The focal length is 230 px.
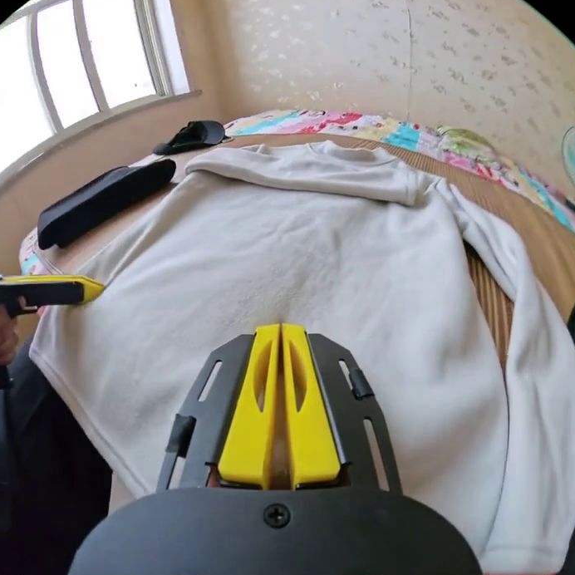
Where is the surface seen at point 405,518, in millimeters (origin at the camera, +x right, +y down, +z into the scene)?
(29, 52, 32)

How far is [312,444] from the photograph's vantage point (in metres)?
0.059

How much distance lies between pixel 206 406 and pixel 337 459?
4.6 cm

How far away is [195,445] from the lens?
5.5 cm

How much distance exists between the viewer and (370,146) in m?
0.709

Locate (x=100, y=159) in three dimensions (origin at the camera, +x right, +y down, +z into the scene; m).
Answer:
(-1.194, -0.918, 1.142)

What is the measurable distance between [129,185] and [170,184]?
0.118 metres

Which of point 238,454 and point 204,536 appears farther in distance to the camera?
point 238,454

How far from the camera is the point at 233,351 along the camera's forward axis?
97 mm

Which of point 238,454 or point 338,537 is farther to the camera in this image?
point 238,454

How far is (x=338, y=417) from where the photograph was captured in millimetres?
68

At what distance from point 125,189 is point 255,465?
696 mm

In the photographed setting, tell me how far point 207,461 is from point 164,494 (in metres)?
0.016

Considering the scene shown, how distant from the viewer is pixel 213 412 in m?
0.067

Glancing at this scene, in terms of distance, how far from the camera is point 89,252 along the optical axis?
0.404 m

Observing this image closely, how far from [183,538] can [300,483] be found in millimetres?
34

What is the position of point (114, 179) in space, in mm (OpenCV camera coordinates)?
(-512, -356, 566)

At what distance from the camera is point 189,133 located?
951 millimetres

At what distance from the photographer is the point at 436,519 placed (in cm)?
3.1

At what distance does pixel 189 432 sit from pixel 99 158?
6.105ft
